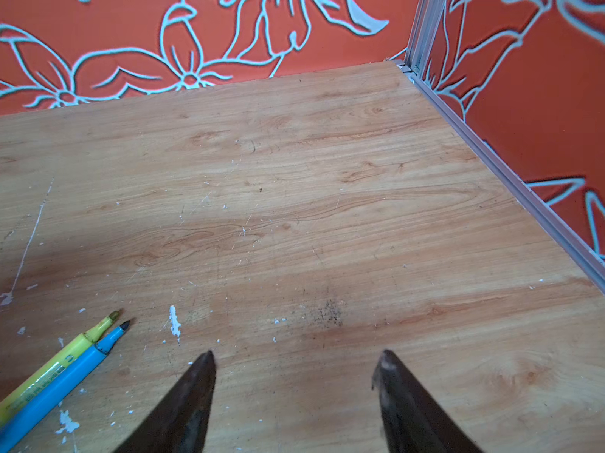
> Tell me how far into the scene the surface at (363,294) sits, measured from the camera. (Unit: centimetres)
Roughly 23.5 cm
> Tell me how far into the scene the surface at (483,39) sits, measured from the camera. (Unit: centimetres)
Roughly 39.2 cm
> Not the pixel distance, the real one: how far is the surface at (259,83) from the surface at (403,56)? (Unit: centimetres)
Roughly 31.6 cm
> How far away does the surface at (9,237) sit from the point where this was shot? (Unit: centimetres)
Roughly 28.4 cm
> Does the surface at (375,375) sit beyond the 40 cm mark from the camera?
No
> distance from camera to the surface at (403,56)? (Unit: centimetres)
Roughly 53.5 cm
> Tell me the distance from the viewpoint to the surface at (259,83). (Unit: centimetres)
Roughly 46.8 cm
